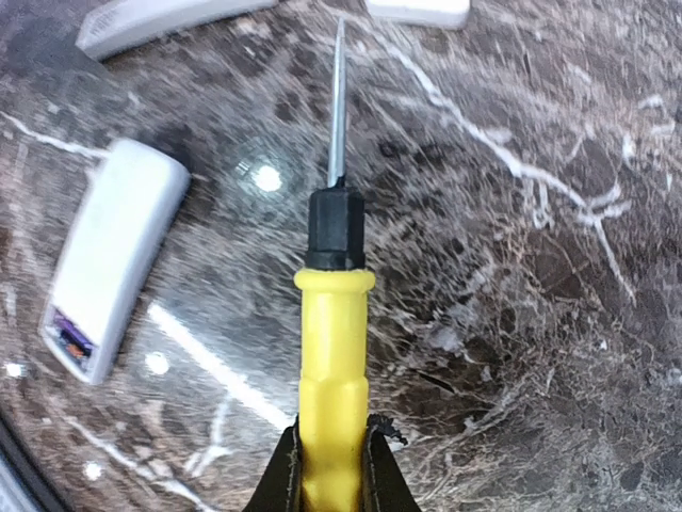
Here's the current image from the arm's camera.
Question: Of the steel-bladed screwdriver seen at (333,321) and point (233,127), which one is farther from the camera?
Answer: point (233,127)

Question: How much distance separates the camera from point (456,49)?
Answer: 16.0 cm

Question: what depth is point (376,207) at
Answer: 15.8 cm

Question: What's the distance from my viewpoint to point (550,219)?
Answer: 14.3 cm

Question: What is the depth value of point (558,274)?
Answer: 14.0 cm

